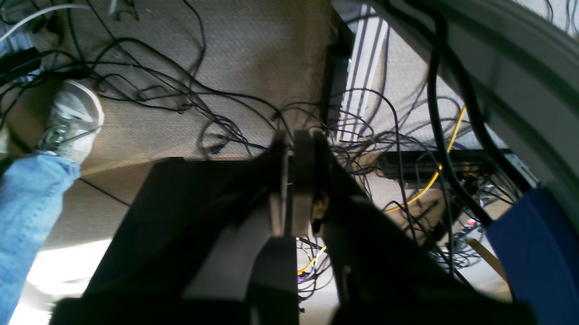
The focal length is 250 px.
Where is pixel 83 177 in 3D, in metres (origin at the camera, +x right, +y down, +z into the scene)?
(-0.742, 0.042, 0.856)

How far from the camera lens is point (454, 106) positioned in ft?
2.380

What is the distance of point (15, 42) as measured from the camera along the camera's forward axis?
52.3 centimetres

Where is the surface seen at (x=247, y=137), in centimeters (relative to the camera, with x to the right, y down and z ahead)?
(-14.7, -8.7, 77.5)

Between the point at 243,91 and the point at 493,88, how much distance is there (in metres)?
0.586

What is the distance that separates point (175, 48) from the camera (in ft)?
1.945

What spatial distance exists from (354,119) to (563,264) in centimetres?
61.3

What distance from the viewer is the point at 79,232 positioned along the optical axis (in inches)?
41.40

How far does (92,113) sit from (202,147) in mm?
300

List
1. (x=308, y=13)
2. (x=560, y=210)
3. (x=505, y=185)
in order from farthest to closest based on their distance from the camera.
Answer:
(x=505, y=185) > (x=308, y=13) > (x=560, y=210)

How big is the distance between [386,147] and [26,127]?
1125 mm

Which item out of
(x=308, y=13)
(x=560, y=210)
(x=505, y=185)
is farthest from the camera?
(x=505, y=185)

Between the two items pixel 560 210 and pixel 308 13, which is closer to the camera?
pixel 560 210

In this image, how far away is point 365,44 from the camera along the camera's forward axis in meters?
0.549

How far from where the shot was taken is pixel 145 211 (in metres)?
0.648

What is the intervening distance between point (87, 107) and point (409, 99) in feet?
2.920

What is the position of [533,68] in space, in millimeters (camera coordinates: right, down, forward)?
(146, -59, 147)

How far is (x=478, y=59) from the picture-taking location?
0.184 meters

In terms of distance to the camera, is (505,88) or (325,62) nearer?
(505,88)

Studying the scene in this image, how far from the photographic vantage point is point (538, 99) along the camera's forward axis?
0.145 m

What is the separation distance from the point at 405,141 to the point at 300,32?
0.479 meters

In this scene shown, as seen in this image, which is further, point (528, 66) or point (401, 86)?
point (401, 86)

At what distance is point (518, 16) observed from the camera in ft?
0.515
